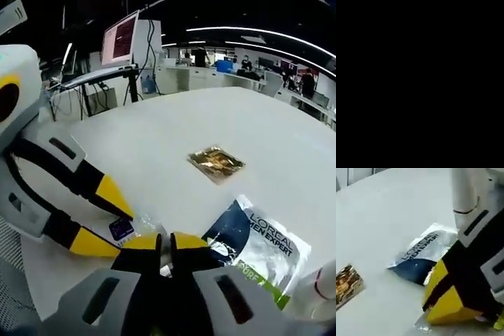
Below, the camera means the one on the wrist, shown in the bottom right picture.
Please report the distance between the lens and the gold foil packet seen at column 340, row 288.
19.9 cm.
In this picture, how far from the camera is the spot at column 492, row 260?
9.4 cm.
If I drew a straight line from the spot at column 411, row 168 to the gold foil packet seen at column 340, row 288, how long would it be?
89.0 cm.
